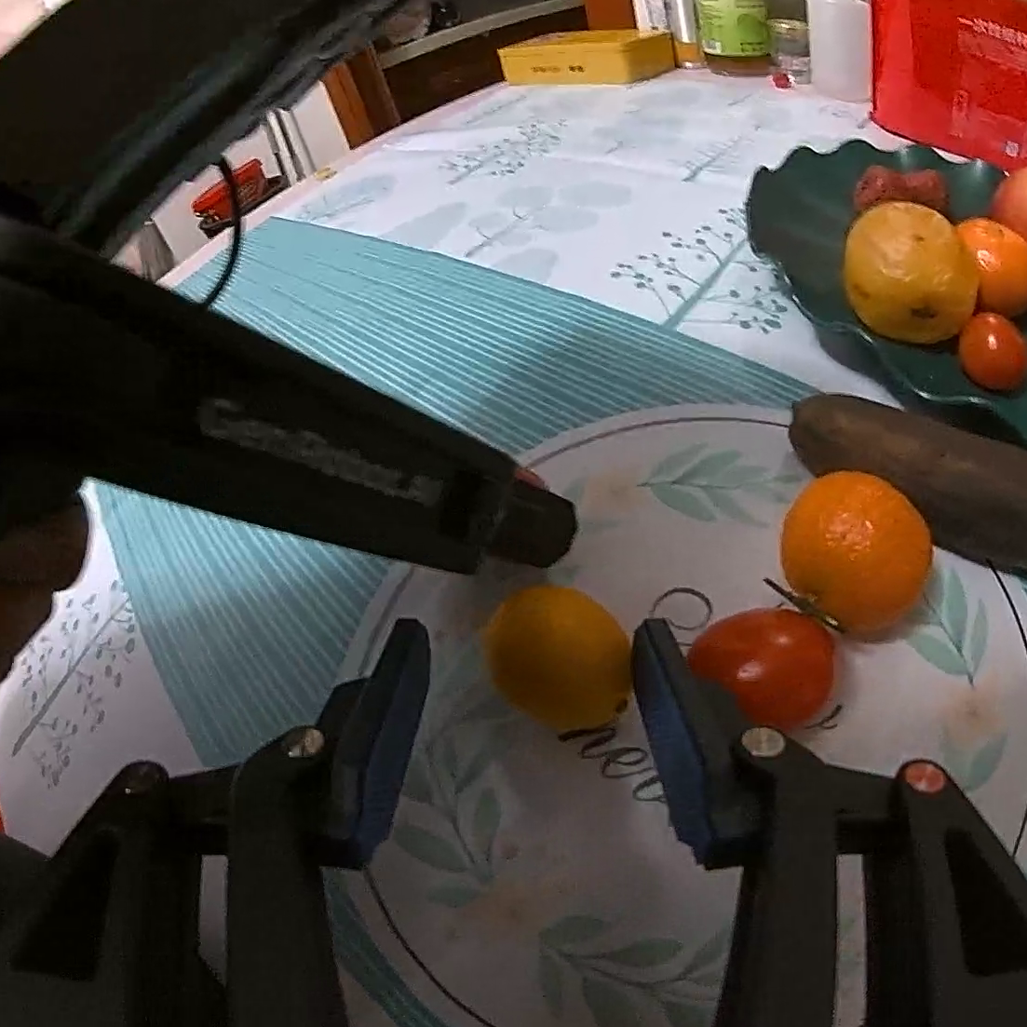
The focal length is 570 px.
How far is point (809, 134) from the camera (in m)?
0.324
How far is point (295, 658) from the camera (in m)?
0.161
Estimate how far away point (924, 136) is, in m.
0.293
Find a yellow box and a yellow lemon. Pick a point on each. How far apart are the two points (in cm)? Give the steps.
Yellow box: at (583, 56), depth ≈ 47.2 cm
Yellow lemon: at (558, 656), depth ≈ 11.5 cm
Gap in the image plane ≈ 48.8 cm
Depth gap = 47.2 - 11.5 = 35.7 cm
Total distance = sqrt(gap in the image plane^2 + depth gap^2) = sqrt(48.8^2 + 35.7^2) = 60.5 cm
